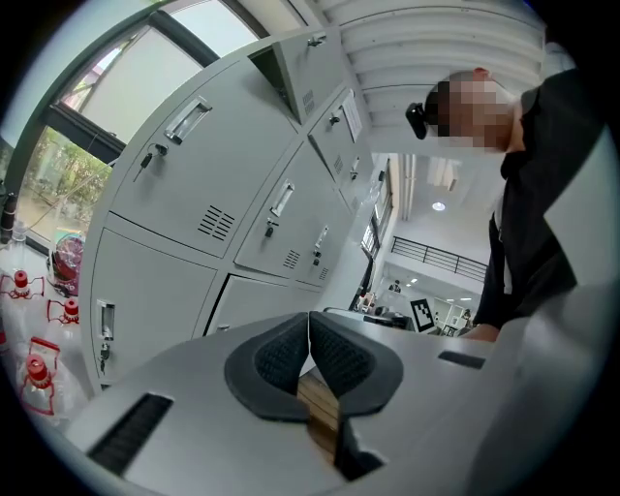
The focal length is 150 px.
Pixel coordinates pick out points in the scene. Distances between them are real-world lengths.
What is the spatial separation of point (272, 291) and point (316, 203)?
0.361 metres

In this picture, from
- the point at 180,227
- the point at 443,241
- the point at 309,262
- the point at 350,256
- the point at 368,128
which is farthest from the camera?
the point at 443,241

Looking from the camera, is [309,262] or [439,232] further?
[439,232]

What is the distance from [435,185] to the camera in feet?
12.546

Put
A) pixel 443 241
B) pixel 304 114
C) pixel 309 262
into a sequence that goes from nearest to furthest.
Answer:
pixel 304 114 → pixel 309 262 → pixel 443 241

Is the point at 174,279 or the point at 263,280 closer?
the point at 174,279

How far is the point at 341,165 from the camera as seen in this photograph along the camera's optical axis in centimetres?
60.9

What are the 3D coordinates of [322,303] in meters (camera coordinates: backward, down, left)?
(-0.841, 0.361, -0.079)

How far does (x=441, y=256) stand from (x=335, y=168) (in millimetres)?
6646

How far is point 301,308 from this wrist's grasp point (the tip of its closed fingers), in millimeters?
637

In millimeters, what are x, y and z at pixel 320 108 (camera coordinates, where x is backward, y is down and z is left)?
(-416, -489, -41)

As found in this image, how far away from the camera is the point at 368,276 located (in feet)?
8.022

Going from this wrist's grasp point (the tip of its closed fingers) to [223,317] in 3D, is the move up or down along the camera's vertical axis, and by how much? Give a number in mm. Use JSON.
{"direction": "down", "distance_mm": 154}

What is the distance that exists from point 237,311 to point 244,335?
0.395m

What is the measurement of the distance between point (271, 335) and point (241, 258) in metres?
0.328

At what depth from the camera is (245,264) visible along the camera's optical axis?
0.377m

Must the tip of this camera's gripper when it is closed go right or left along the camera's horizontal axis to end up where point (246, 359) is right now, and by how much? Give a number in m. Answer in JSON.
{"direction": "left", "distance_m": 0.036}

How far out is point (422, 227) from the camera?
5230mm

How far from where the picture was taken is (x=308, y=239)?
57.5cm

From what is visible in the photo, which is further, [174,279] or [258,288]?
[258,288]

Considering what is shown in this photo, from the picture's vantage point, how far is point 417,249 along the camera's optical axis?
527.0 cm

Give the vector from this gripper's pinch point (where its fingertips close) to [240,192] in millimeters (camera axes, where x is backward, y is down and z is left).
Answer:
(-210, -177, 171)

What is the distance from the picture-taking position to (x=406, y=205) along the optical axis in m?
5.116

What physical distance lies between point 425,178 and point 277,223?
18.540 ft

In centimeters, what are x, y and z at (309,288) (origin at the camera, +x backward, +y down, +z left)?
(-68.8, 21.5, -0.3)

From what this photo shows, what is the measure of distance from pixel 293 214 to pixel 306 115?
0.331m

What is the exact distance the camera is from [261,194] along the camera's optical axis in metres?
0.364
